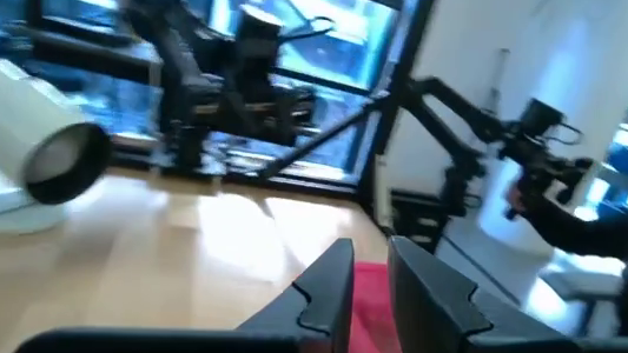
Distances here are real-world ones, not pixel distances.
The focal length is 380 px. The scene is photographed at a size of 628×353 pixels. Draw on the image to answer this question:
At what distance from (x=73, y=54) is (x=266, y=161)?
538 mm

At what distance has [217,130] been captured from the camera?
543mm

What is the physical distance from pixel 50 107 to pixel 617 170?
3635mm

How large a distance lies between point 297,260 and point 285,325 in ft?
1.619

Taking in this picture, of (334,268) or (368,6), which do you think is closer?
(334,268)

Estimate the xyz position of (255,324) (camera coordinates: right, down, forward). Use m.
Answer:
(-0.009, 0.024, 0.060)

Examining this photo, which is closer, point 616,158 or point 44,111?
point 44,111

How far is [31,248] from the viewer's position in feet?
1.372

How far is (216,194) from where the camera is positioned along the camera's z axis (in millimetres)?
676

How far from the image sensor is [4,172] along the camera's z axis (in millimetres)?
394

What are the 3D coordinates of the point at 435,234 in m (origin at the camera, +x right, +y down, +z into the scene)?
(0.288, 0.139, 0.893)

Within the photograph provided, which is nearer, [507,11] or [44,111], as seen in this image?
[44,111]

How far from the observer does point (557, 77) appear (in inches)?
110.03

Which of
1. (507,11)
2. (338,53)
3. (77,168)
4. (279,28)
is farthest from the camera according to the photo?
(338,53)

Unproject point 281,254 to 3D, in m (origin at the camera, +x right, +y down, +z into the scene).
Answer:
(-0.047, 0.112, 0.545)

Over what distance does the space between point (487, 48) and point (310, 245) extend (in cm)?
281.6

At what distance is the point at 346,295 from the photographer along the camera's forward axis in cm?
7.7

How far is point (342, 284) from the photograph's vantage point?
7.5 centimetres

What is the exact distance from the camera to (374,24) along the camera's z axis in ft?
10.393

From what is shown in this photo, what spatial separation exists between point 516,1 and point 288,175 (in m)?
2.758

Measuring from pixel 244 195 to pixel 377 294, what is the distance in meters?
0.344

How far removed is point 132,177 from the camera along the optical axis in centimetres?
65.3

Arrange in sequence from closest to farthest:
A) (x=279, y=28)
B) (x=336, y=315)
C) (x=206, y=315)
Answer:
(x=336, y=315) < (x=206, y=315) < (x=279, y=28)
